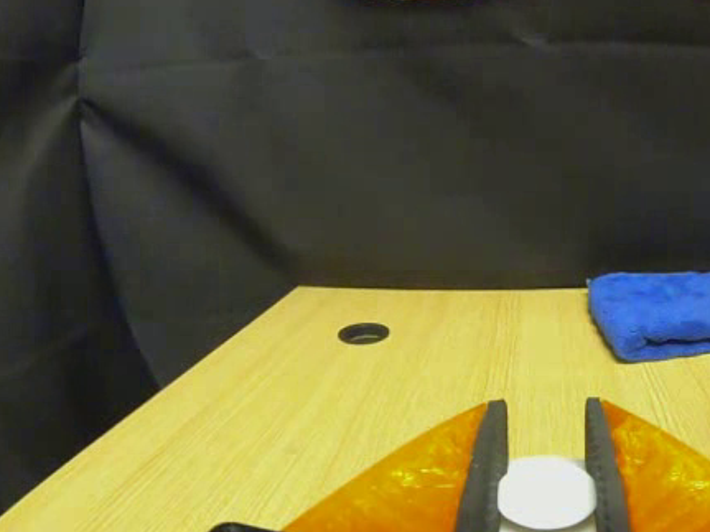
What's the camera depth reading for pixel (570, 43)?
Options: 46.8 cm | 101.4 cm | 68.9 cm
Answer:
46.8 cm
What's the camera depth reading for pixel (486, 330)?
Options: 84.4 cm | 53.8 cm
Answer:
53.8 cm
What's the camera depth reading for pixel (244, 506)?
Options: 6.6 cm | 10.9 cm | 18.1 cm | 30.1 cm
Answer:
30.1 cm
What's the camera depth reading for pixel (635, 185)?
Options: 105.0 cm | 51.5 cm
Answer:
51.5 cm
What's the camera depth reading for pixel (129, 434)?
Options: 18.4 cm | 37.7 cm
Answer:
37.7 cm
